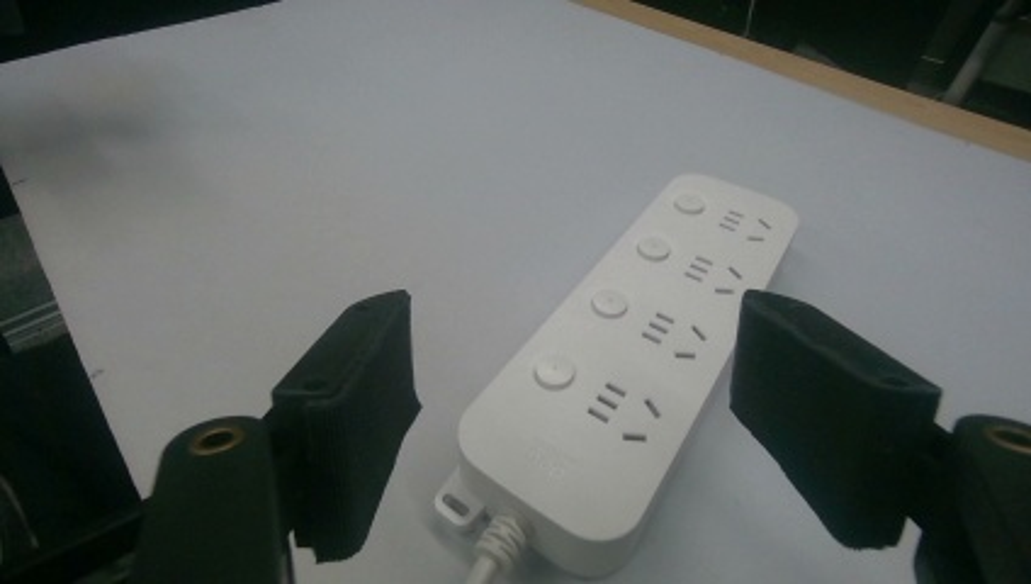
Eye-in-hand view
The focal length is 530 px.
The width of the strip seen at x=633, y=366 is 7 centimetres.
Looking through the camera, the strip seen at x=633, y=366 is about 20 centimetres away.
